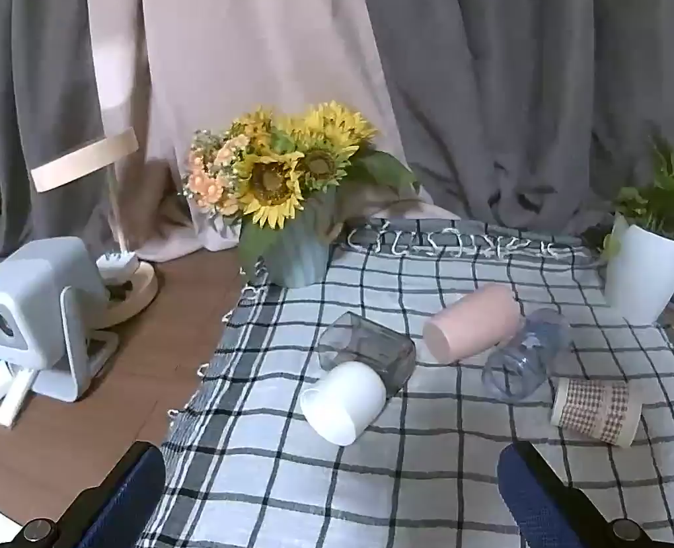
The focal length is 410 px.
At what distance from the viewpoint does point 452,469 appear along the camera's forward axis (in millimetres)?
342

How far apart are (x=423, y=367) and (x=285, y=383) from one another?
0.164 m

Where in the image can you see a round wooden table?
[178,304]

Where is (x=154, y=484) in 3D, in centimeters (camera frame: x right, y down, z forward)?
(-4.7, 5.3, 8.7)

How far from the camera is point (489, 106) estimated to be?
1.855 feet

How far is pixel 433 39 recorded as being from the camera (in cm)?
51.4

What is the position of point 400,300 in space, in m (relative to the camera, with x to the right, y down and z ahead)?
(0.093, 0.038, 0.586)

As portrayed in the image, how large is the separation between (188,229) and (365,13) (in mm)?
535

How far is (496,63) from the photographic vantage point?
519mm

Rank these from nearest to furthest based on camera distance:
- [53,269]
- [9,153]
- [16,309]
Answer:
[16,309], [53,269], [9,153]

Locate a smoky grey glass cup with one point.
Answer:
[369, 347]

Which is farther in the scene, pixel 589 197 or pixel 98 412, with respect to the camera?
pixel 589 197

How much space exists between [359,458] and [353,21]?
63.3cm

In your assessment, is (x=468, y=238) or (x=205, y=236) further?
(x=205, y=236)

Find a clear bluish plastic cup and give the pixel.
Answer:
[524,360]

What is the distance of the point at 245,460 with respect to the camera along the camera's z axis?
364 millimetres

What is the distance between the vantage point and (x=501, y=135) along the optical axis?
1.941 ft

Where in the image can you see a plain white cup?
(346,403)

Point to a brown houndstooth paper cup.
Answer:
[597,411]

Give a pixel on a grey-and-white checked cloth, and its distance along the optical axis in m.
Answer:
[402, 515], 0.304 m

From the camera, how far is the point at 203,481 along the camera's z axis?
13.47 inches

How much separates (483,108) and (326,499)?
1.887ft

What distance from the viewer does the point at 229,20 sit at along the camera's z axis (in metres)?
0.535
